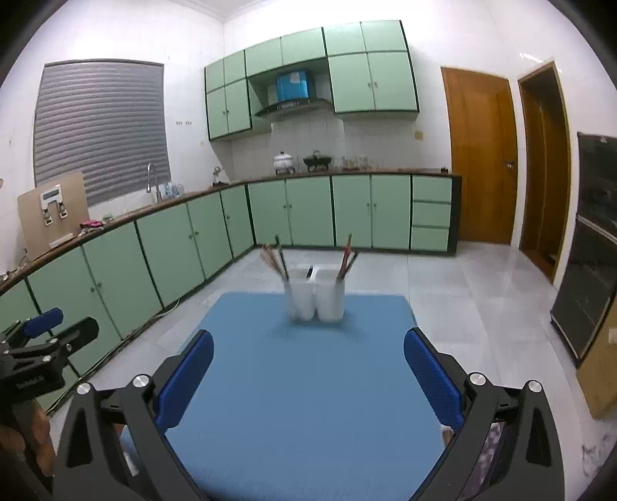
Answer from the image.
the spot at pixel column 389, row 244 observed depth:
2.15 m.
the spot at pixel column 423, row 217 distance to camera:
1.93 m.
the spot at pixel column 150, row 199 z distance from camera:
1.81 m.
the spot at pixel column 255, row 168-the spot at pixel column 257, row 333 closer to camera:
The spot at pixel column 257, row 333.
